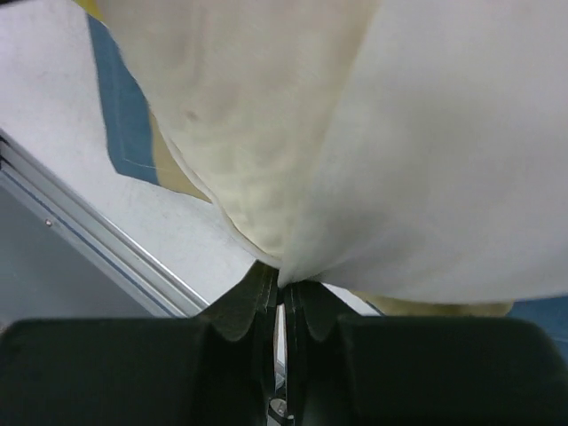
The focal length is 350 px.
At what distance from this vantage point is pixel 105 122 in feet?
0.938

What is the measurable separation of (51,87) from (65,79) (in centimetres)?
2.2

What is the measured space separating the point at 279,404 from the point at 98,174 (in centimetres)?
29.3

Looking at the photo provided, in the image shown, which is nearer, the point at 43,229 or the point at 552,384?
the point at 552,384

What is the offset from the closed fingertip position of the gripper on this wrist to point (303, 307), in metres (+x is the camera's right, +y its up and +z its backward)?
(0.008, -0.005, 0.064)

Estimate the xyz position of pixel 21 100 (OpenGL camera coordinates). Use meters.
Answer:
(-0.250, 0.107, -0.332)

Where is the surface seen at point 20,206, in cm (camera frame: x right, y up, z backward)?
(-32.4, 0.7, -42.9)

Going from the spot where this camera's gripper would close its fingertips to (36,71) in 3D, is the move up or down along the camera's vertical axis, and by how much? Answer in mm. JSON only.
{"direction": "up", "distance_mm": 142}

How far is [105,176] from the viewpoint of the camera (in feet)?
1.079

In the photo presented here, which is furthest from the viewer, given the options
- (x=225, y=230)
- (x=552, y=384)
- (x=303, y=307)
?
(x=225, y=230)

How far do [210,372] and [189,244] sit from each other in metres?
0.291

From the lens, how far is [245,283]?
10.4 centimetres

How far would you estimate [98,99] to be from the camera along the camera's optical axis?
11.25 inches

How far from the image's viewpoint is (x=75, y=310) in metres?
0.493

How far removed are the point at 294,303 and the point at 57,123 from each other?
335 millimetres

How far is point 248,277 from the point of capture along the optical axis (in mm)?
110

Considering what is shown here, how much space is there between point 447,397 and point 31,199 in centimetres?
49.0

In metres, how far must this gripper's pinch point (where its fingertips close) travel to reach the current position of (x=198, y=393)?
0.115

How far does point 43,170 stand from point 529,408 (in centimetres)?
44.5

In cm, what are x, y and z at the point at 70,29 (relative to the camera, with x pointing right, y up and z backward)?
(-16.2, 13.9, -26.4)

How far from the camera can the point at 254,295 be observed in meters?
0.094

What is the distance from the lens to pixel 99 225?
372mm

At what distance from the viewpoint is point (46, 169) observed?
36.8 cm

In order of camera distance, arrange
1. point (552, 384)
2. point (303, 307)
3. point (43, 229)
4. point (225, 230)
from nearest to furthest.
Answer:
point (552, 384) < point (303, 307) < point (225, 230) < point (43, 229)

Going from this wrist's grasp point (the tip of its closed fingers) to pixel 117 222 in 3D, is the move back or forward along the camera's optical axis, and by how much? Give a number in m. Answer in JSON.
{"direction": "forward", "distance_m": 0.205}

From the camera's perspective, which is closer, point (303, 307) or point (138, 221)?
point (303, 307)
